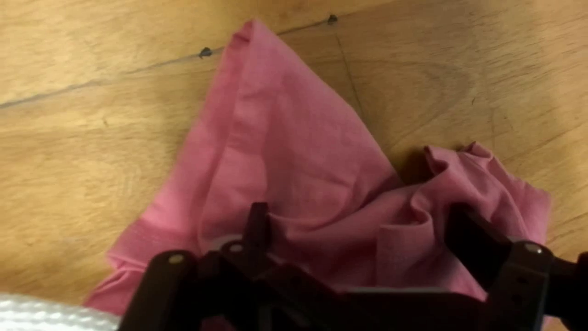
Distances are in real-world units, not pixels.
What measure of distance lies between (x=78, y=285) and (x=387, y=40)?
0.639 feet

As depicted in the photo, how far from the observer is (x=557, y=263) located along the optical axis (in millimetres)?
114

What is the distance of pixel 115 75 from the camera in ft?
0.514

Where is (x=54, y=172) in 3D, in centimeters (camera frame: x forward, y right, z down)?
(15.1, -10.7, 0.3)

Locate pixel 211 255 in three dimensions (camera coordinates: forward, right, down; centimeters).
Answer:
(11.8, -2.9, 3.1)

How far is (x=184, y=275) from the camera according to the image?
10.0 cm

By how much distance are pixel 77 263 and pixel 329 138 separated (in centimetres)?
12.9

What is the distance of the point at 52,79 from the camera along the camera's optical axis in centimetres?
15.1

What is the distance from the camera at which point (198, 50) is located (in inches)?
6.47

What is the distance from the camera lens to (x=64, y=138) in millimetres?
152

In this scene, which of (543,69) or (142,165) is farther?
(543,69)

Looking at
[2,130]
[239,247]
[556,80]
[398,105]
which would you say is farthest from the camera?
[556,80]

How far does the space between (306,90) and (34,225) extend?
137 mm

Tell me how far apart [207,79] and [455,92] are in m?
0.136

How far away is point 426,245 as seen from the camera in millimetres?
159

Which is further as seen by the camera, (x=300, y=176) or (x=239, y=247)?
(x=300, y=176)

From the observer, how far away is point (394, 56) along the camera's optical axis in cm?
18.5
